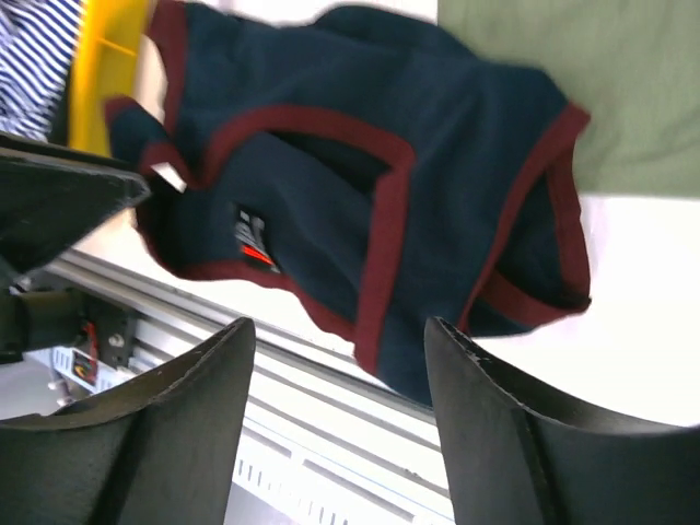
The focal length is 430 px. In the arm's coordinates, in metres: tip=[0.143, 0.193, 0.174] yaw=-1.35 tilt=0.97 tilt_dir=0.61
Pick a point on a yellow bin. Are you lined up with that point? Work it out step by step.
Yellow bin: pixel (105, 60)
Where the gripper would land if lowered straight down: (413, 306)
Error right in the picture ≈ -0.320 m
Error up in the picture ≈ 0.210 m
Picture right, in the arm's axes = (cos(yaw), sin(yaw)) = (cos(-1.35), sin(-1.35)) = (0.219, -0.976)
Picture up, in the arm's axes = (-sin(yaw), cos(yaw)) = (0.976, 0.219)
Move = error right × picture right + error up × picture up = -0.320 × (0.219, -0.976) + 0.210 × (0.976, 0.219) = (0.135, 0.358) m
Target = tip + move = (0.143, 0.193) + (0.135, 0.358) = (0.278, 0.551) m
Distance to move = √(0.135² + 0.358²) = 0.383 m
Lined up (within 0.02 m)? 0.383 ≥ 0.02, so no
